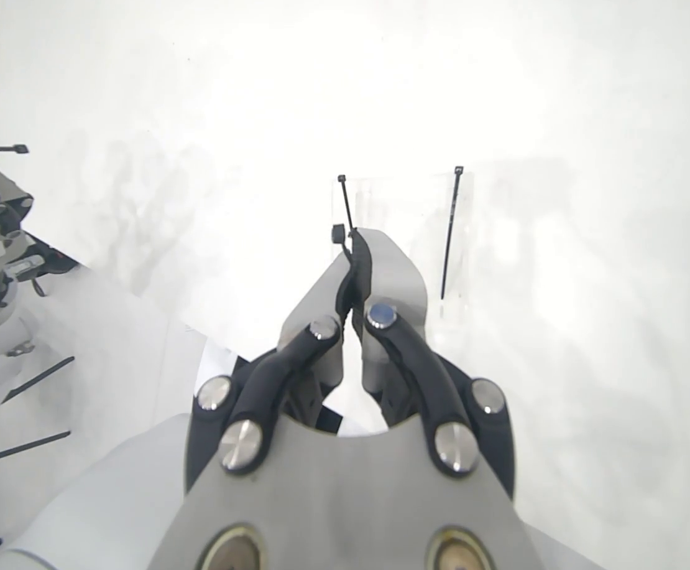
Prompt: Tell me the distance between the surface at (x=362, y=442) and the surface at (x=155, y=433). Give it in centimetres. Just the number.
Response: 51.4

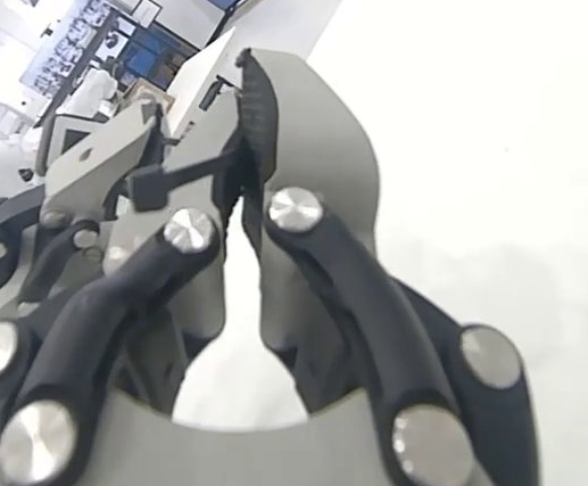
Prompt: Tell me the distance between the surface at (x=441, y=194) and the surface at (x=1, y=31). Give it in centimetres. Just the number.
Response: 514.5

